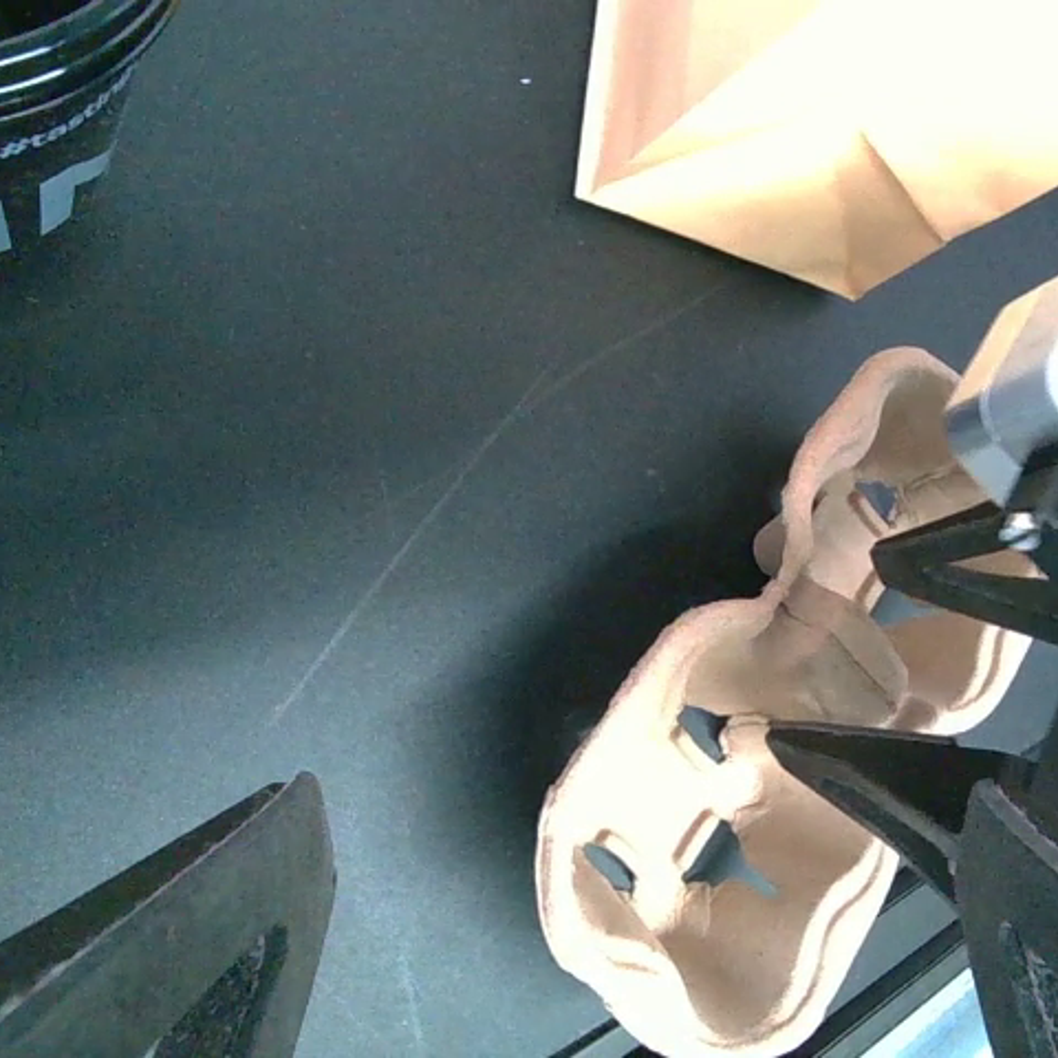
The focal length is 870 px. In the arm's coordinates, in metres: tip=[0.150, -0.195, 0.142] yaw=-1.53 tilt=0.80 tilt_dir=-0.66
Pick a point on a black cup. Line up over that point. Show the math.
Black cup: at (20, 76)
Going straight down, the gripper lands at: (341, 731)
Error right in the image ≈ -0.066 m
Error up in the image ≈ 0.089 m
Image right, in the arm's axes = (cos(yaw), sin(yaw)) = (cos(-1.53), sin(-1.53)) = (0.041, -0.999)
Image up, in the arm's axes = (-sin(yaw), cos(yaw)) = (0.999, 0.041)
Move = error right × image right + error up × image up = -0.066 × (0.041, -0.999) + 0.089 × (0.999, 0.041) = (0.086, 0.070) m
Goal = tip + move = (0.150, -0.195) + (0.086, 0.070) = (0.236, -0.125) m
Length of the move = √(0.086² + 0.070²) = 0.111 m
Lined up already (within 0.02 m)? 0.111 ≥ 0.02, so no
